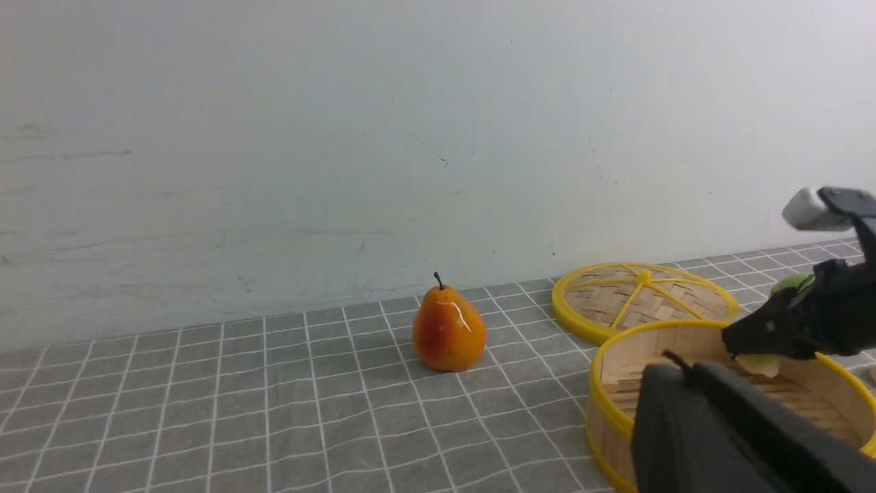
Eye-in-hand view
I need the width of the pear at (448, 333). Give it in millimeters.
I'd say 78 mm.
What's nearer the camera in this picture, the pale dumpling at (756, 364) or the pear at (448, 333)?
the pale dumpling
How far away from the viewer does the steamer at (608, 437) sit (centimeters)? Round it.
About 48 cm from the camera.
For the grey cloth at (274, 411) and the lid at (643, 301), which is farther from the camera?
The lid is further.
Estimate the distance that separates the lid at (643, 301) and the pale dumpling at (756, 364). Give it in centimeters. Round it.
They're about 26 cm apart.
